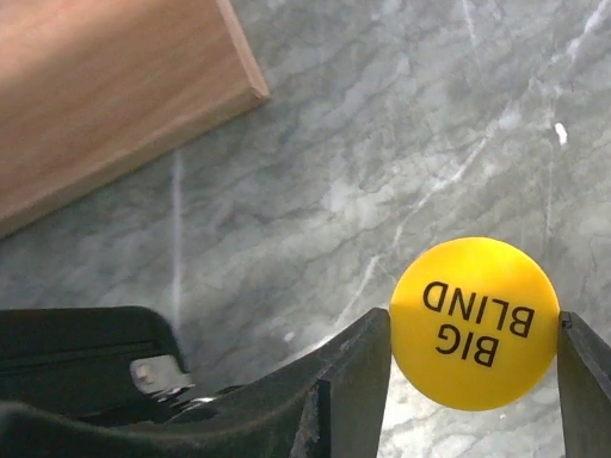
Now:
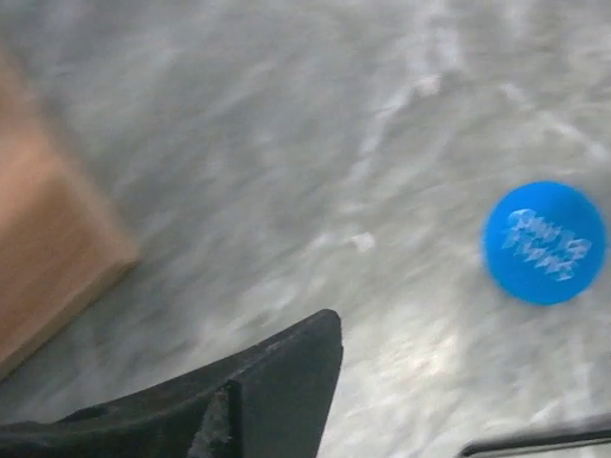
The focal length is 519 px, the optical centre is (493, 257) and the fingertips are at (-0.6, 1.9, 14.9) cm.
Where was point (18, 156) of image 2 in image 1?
out of view
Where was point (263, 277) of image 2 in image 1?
[421, 149]
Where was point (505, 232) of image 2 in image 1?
out of view
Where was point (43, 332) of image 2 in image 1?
[129, 159]
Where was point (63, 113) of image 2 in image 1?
out of view
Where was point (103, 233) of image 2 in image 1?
[240, 50]
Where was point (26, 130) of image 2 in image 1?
out of view
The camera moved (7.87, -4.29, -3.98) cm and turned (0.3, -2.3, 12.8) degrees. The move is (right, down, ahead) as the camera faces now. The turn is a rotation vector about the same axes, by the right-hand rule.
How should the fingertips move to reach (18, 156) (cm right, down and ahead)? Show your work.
In image 1: out of view, so can't triangulate
Depth by eye ≈ 24.6 cm
Right of the camera ≈ -22.8 cm
Down from the camera ≈ -4.8 cm
Offset = (right, down, depth) - fingertips = (-22.8, -4.8, 24.6) - (-0.6, 1.9, 14.9) = (-22.2, -6.7, 9.7) cm
Between the fingers? no
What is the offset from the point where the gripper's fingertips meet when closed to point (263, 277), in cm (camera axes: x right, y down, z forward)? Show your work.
In image 1: (421, 149)
Lens distortion: small
Without the rotation = (421, 149) rotated by (-0.3, 2.3, -12.8) degrees = (420, 169)
Parallax in x = 420 - 263 = 157 px
Pixels from centre = 420 - 493 = -73 px
Depth = (focal length * move right - pixels from centre * move ahead) / parallax = (519 * 7.87 - (-73) * (-3.98)) / 157 = (4084.53 - 290.54) / 157 = 3793.99 / 157 = 24.2 cm
Right of the camera = (x - centre x) * depth / focal length = (263 - 493) * 24.2 / 519 = -10.7 cm
Down from the camera = (y - centre y) * depth / focal length = (277 - 257) * 24.2 / 519 = 0.9 cm
Offset = (right, down, depth) - fingertips = (-10.7, 0.9, 24.2) - (-0.6, 1.9, 14.9) = (-10.1, -1.0, 9.3) cm
Between the fingers? no
